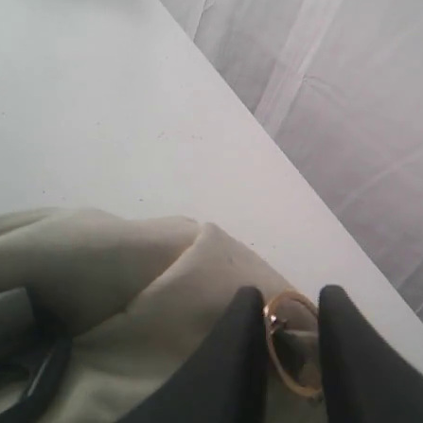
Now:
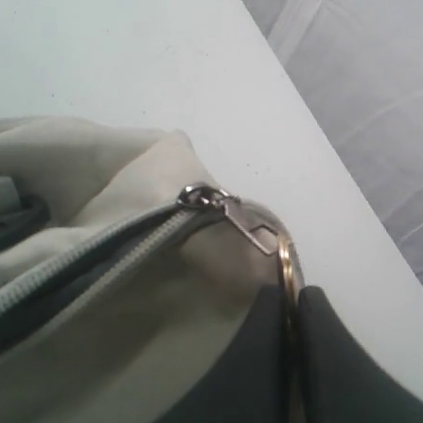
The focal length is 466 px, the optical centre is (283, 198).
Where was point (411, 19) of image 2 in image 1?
[395, 87]
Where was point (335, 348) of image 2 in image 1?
on the gripper
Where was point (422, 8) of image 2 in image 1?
[405, 75]
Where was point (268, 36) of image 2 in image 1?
[252, 116]
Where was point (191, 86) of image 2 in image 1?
[184, 169]
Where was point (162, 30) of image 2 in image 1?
[150, 118]
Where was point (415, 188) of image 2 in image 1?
out of view
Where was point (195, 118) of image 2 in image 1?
[190, 201]
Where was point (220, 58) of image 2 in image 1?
[210, 139]
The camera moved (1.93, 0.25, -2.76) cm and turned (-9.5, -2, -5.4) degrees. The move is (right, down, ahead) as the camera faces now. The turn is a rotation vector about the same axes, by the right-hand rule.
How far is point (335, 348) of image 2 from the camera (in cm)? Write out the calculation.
Same point in image 1: it moves with the camera, so can't triangulate
Estimated depth ≈ 8.5 cm
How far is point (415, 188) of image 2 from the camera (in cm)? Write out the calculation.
Same point in image 1: out of view, so can't triangulate
Estimated depth ≈ 59.2 cm
